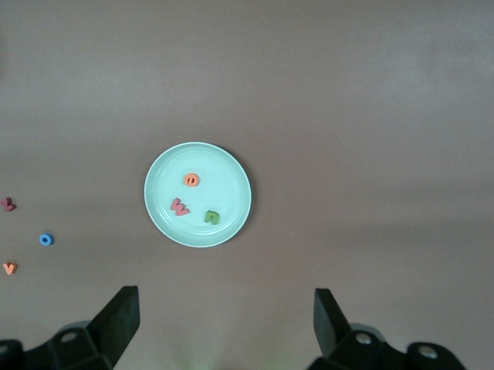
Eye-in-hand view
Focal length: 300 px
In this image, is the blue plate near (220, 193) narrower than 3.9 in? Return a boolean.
False
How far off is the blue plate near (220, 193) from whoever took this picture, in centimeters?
From the lens, the blue plate near (220, 193) is about 55.8 cm away.
